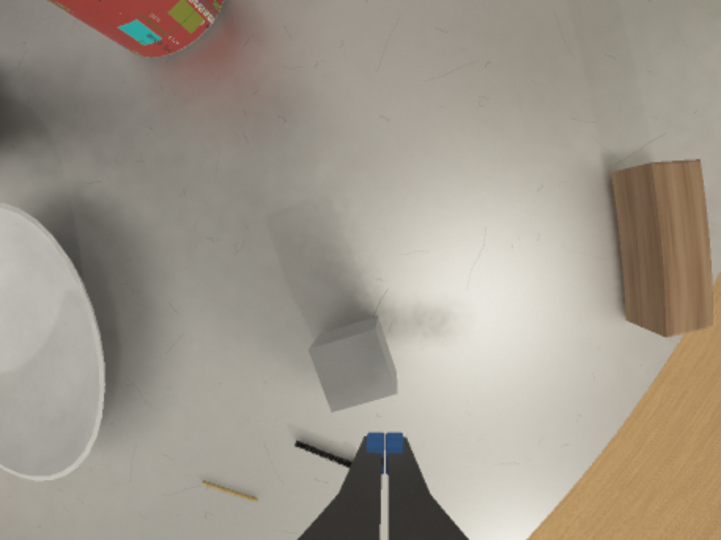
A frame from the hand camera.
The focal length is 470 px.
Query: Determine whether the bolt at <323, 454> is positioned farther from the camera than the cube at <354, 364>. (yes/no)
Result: Yes.
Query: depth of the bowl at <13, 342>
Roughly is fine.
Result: Roughly 10 in from the viewpoint.
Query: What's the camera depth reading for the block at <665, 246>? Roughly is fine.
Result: 7 in from the camera.
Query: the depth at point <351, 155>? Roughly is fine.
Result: Looks like 9 in.
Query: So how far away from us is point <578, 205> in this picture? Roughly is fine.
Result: About 9 in from the camera.
